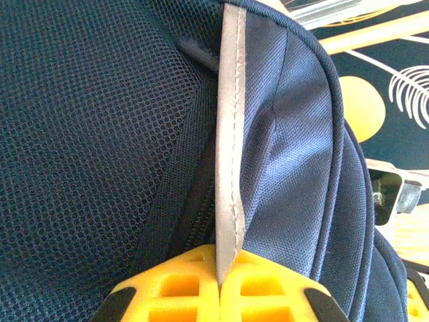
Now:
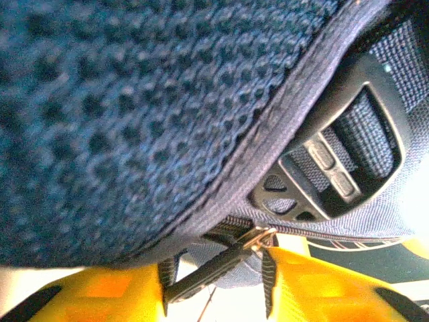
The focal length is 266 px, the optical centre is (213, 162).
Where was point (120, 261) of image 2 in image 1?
on the gripper
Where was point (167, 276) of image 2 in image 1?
on the gripper
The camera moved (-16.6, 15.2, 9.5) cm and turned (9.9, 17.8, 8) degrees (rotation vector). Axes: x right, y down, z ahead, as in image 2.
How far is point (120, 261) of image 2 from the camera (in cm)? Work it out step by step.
In image 1: it moves with the camera, so can't triangulate
Estimated depth ≈ 6.8 cm
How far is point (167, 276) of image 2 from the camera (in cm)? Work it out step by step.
In image 1: it moves with the camera, so can't triangulate
Estimated depth ≈ 8.8 cm
